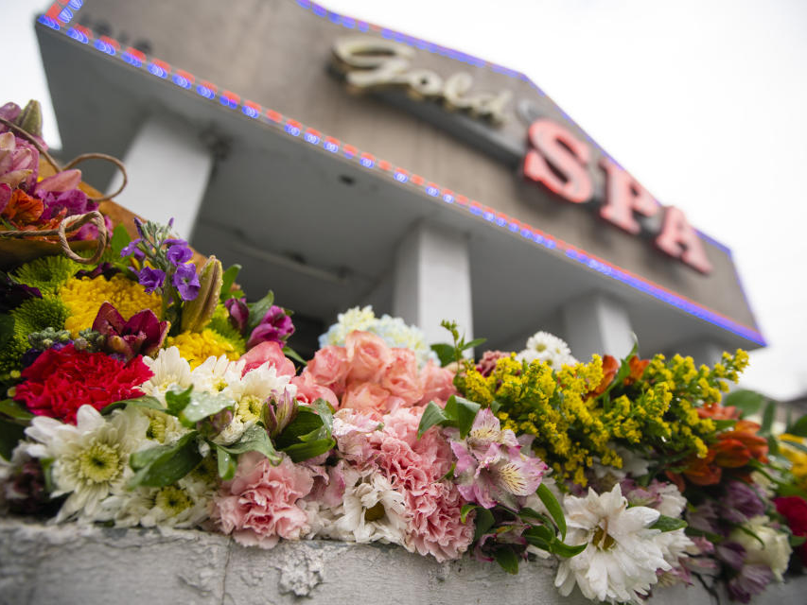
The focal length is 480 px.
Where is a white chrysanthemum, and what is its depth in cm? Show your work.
Position in the image: (88, 456)
Opposite edges: (51, 494), (143, 414)
Size in the image = √((143 - 51)² + (494 - 414)²) = 122 px
Physical size ≈ 6.2 cm
Depth = focal length × physical size / size in the image = 480 × 6.2 / 122 = 24.4 cm
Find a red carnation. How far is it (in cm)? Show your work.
Position in the image: (78, 382)
Opposite edges: (15, 389), (151, 373)
Size in the image = √((151 - 15)² + (389 - 373)²) = 137 px
Physical size ≈ 7.5 cm
Depth = focal length × physical size / size in the image = 480 × 7.5 / 137 = 26.3 cm
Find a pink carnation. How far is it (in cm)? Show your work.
Position in the image: (263, 502)
Opposite edges: (231, 532), (297, 466)
Size in the image = √((297 - 231)² + (532 - 466)²) = 93 px
Physical size ≈ 5.1 cm
Depth = focal length × physical size / size in the image = 480 × 5.1 / 93 = 26.3 cm
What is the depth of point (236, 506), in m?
0.262
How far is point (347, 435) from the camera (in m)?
0.295
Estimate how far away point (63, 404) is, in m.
0.253
